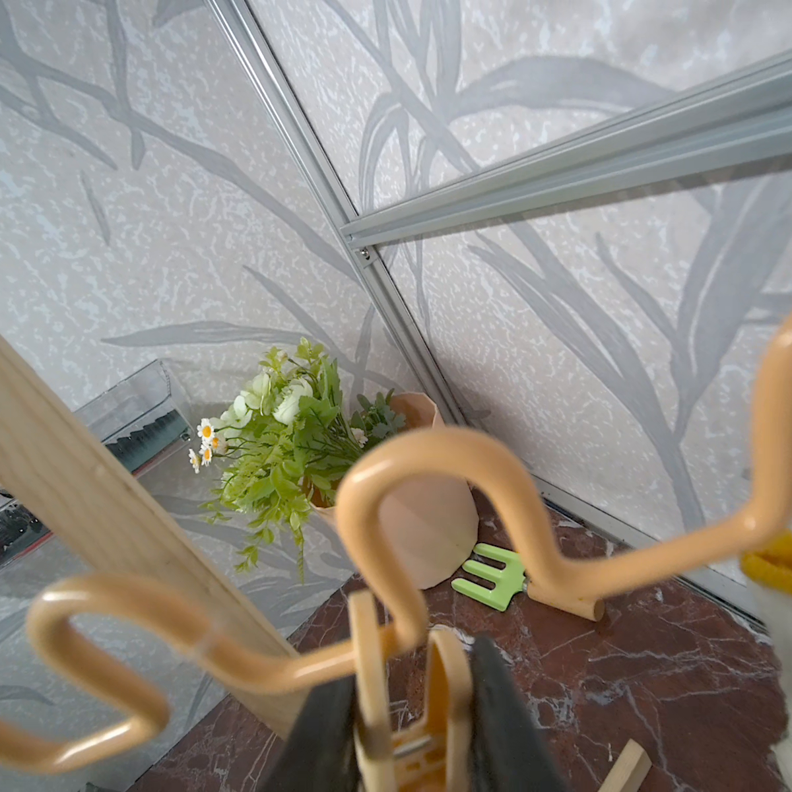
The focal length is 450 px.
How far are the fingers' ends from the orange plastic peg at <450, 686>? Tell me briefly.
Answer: The distance from the fingertips to the orange plastic peg at <450, 686> is 19 mm.
